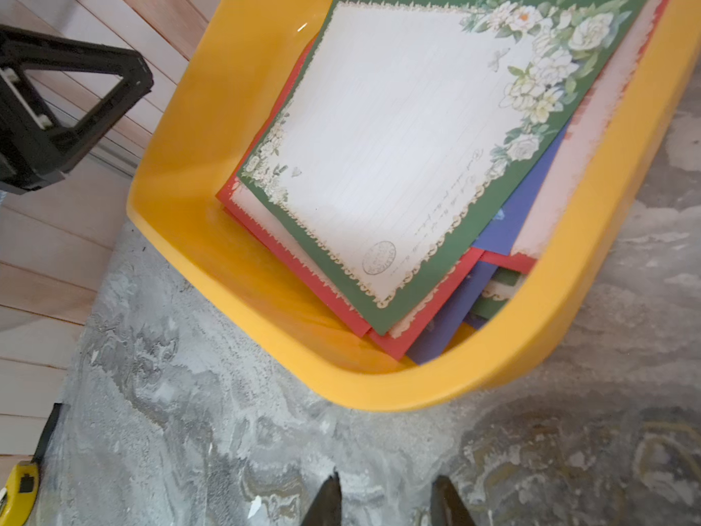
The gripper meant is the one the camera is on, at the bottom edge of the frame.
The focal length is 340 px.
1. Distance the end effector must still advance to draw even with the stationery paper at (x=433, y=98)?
0.147 meters
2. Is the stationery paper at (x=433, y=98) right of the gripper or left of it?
right
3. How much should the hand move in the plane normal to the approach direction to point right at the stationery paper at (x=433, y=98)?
right 0.022 meters and up 0.097 meters
